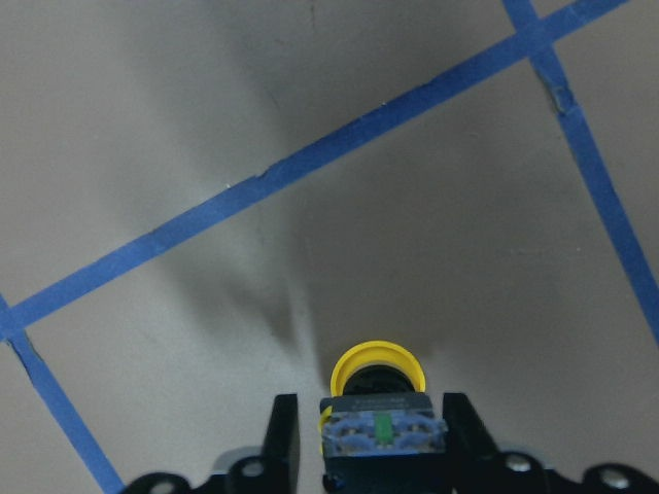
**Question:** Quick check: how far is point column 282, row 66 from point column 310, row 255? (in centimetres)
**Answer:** about 7.6 centimetres

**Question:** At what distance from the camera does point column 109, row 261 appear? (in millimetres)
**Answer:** about 200 millimetres

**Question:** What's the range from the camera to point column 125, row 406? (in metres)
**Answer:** about 0.210 metres

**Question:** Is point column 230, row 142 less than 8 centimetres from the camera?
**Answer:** no

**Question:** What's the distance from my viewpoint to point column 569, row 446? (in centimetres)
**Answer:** about 21.2 centimetres

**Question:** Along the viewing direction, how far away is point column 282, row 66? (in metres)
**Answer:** about 0.187 metres

